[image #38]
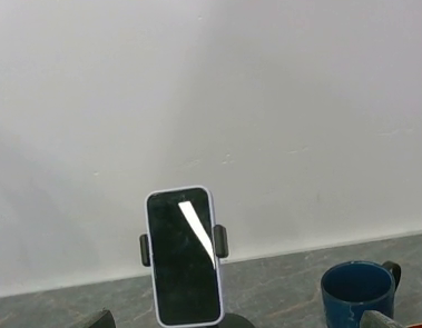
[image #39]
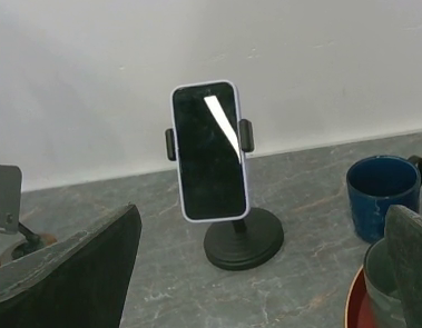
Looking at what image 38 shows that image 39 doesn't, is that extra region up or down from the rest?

Up

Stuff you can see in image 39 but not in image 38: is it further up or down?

Down

